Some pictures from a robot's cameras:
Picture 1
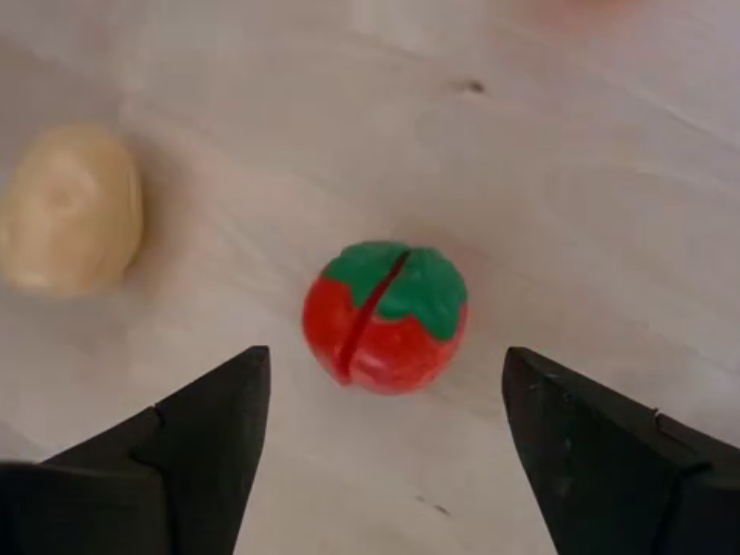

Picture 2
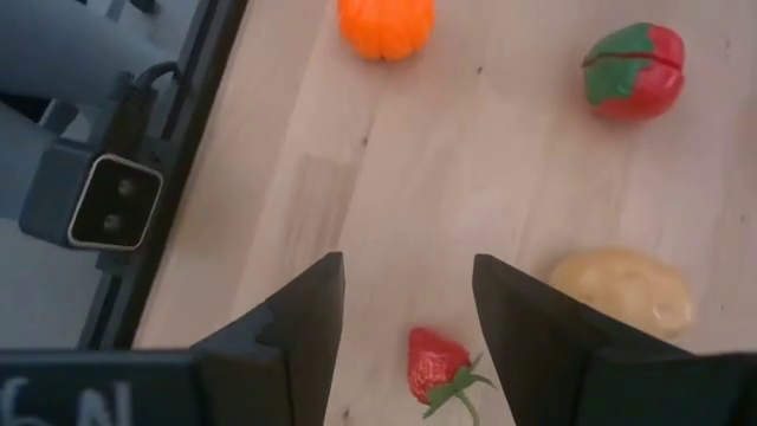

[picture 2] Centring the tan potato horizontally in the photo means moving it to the left.
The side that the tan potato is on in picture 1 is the left.
